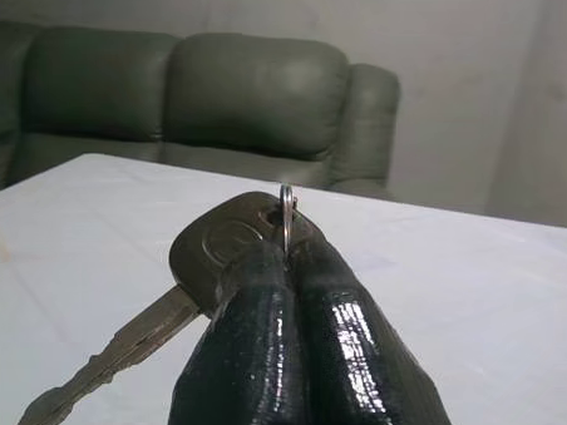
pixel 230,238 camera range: 4.5 inches.
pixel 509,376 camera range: 13.8 inches.
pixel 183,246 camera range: 4.5 inches.
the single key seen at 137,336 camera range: 4.3 inches.
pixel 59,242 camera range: 18.0 inches.
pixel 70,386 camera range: 4.3 inches.
